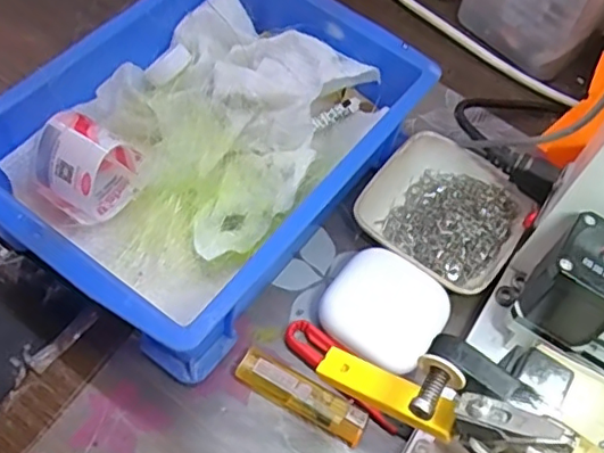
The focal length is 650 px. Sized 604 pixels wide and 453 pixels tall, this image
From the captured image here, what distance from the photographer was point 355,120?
44.0 centimetres

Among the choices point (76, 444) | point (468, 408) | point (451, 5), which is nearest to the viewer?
point (468, 408)

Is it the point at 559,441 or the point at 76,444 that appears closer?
the point at 559,441

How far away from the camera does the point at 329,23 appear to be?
42.6cm

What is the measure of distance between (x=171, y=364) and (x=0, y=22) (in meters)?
0.301

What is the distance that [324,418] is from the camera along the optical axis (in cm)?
35.2

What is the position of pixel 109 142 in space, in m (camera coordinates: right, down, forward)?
(-0.108, -0.047, 0.367)

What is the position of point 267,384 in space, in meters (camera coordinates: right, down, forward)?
(-0.019, 0.088, 0.363)

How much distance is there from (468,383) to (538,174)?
189mm

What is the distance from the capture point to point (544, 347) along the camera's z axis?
1.105 feet

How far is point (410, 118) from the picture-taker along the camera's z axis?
48.3 centimetres

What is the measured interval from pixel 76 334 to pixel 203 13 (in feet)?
0.732

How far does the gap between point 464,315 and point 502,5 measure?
252mm

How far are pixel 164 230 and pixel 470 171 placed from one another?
0.206 m

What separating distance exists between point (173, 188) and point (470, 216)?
0.618ft

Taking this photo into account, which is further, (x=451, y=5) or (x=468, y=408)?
(x=451, y=5)

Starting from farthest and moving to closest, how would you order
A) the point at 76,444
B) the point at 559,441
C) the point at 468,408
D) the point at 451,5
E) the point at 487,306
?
the point at 451,5
the point at 487,306
the point at 76,444
the point at 468,408
the point at 559,441

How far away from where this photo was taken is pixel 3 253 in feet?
1.299

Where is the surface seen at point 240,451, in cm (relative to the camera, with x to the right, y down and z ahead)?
(-3.3, 12.0, 34.9)

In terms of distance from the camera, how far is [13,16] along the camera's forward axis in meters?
0.490

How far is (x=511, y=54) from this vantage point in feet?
1.694

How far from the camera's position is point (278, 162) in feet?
1.284

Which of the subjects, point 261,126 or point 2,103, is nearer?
point 2,103
